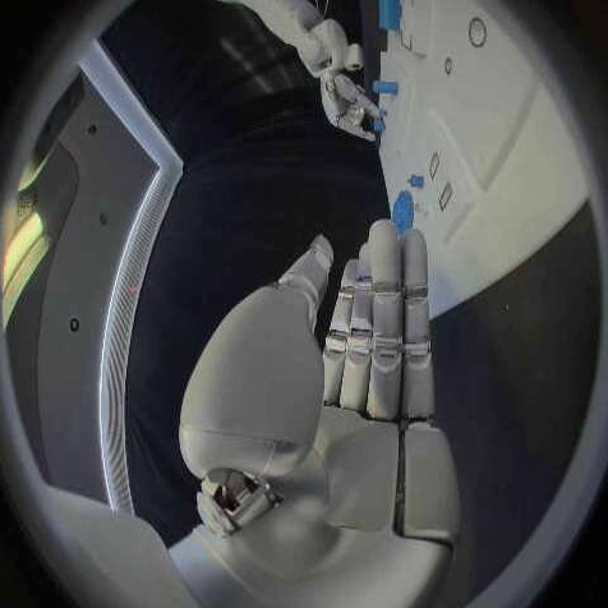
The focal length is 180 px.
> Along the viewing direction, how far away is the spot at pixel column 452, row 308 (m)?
0.130m
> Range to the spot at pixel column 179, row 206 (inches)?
51.9in
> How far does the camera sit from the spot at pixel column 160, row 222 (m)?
1.337m
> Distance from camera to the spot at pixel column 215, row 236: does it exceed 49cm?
Yep
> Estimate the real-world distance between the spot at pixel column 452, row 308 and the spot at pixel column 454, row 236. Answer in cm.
5.5cm
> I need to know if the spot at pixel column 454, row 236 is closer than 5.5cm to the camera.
Nope
